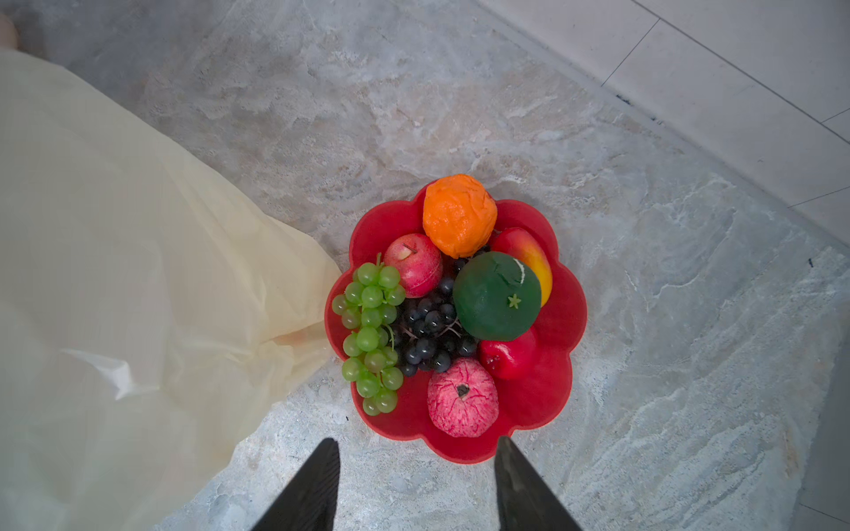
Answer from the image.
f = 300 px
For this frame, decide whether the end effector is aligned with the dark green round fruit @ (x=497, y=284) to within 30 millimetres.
no
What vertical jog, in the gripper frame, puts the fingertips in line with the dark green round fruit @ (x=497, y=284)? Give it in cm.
For the arm to point straight at the dark green round fruit @ (x=497, y=284), its up/down shift in gripper coordinates is 2.4 centimetres down.
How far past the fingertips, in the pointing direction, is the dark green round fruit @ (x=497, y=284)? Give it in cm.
The gripper's remaining advance to be level with the dark green round fruit @ (x=497, y=284) is 15.1 centimetres.
